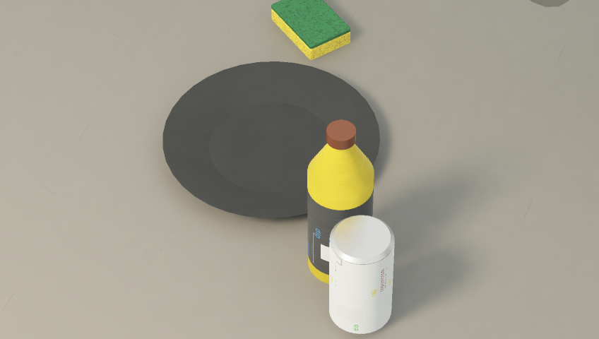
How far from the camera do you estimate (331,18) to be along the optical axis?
2257 millimetres

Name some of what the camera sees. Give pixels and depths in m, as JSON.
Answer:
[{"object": "bottle", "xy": [335, 191], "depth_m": 1.901}, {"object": "can", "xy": [361, 274], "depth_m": 1.883}]

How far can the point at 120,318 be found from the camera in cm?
197.7

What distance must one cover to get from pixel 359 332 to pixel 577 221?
0.959ft

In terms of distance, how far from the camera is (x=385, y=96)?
220.2cm

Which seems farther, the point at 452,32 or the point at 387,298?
the point at 452,32

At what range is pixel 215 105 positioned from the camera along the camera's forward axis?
7.150ft

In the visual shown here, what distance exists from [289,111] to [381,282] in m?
0.345

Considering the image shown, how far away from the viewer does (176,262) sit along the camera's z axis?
2.029 metres

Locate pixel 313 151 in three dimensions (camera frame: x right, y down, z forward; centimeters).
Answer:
(1.6, -2.1, 213.6)

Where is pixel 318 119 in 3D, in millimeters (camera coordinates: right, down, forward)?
(22, -58, 2171)

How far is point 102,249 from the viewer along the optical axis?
2.043m

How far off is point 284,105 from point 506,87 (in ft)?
0.871

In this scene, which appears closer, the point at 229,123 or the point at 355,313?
the point at 355,313

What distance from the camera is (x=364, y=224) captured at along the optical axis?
190.2cm

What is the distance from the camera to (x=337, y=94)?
7.162 ft

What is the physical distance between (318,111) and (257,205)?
0.168m

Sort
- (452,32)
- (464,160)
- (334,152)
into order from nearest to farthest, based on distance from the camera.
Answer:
(334,152) < (464,160) < (452,32)
